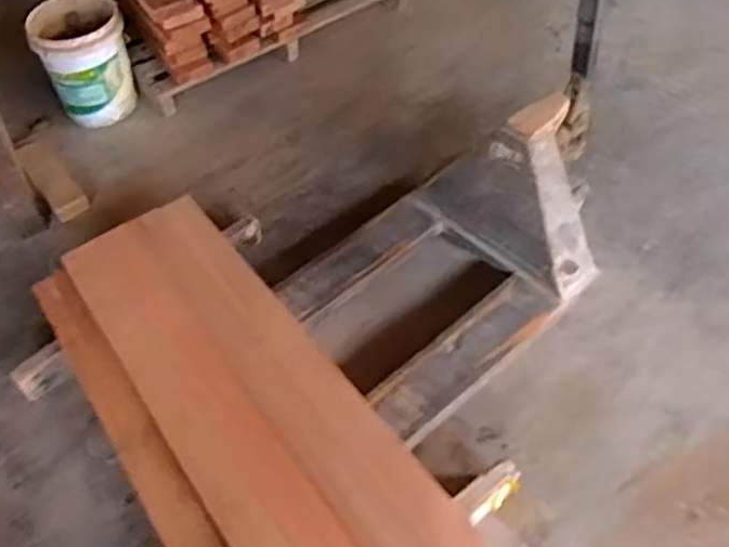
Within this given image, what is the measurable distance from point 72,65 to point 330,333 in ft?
4.153

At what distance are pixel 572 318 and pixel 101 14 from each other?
5.726ft

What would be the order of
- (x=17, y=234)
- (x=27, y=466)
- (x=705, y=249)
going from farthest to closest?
(x=17, y=234) > (x=705, y=249) > (x=27, y=466)

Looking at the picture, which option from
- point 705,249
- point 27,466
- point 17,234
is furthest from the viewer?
point 17,234

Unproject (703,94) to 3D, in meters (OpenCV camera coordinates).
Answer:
(1.027, -0.549, 2.175)

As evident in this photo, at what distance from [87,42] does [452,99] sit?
1.186 meters

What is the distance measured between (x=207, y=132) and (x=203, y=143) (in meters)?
0.039

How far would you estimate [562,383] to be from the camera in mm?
1572

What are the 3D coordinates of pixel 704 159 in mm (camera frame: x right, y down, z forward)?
(935, -319, 1983)

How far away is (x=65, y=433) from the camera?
1563 millimetres

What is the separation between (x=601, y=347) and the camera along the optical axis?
5.446ft

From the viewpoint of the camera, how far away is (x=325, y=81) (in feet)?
7.739

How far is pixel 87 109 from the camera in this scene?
7.325ft

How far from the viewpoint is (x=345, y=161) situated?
2.183m

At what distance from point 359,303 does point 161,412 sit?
1.816ft

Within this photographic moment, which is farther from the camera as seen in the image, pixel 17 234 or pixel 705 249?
pixel 17 234

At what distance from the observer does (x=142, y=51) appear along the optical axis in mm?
2426

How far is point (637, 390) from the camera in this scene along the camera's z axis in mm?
1592

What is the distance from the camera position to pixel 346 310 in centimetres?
171.6

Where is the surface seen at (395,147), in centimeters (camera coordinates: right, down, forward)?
(9.4, -39.9, 217.1)

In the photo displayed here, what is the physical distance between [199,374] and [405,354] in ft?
1.591

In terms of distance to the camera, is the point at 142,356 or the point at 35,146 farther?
the point at 35,146

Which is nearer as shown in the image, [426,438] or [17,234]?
[426,438]
